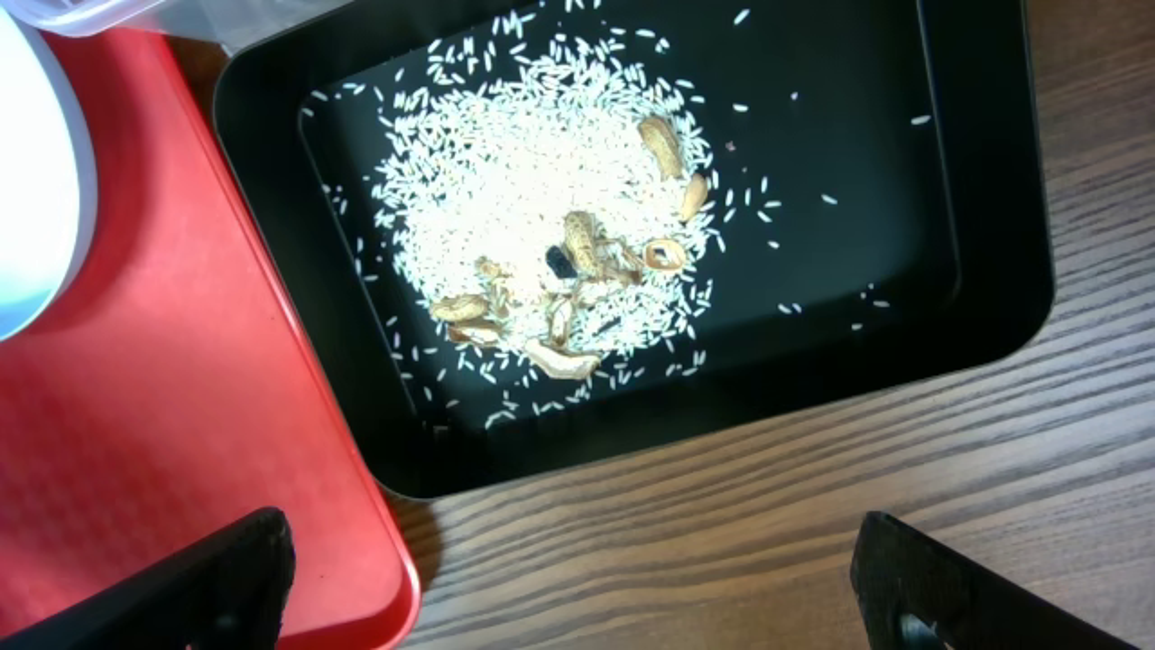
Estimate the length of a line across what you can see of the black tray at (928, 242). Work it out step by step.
Real span ≈ 27.2 cm
Opposite edges: (282, 274), (1032, 107)
Span in the image = √((1032 − 282)² + (274 − 107)²) = 768 px
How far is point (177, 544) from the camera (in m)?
0.316
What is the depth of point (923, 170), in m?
0.229
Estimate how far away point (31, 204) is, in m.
0.266
